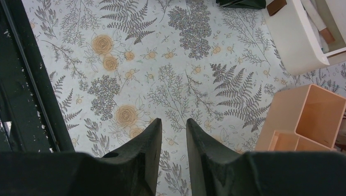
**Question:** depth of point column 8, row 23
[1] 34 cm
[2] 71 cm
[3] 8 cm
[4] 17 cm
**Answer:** [1]

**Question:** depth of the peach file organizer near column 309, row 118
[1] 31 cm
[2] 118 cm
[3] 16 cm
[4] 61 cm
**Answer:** [1]

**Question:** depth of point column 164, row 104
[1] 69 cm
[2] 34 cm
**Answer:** [2]

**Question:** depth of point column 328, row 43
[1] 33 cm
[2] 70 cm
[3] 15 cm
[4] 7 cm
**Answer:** [1]

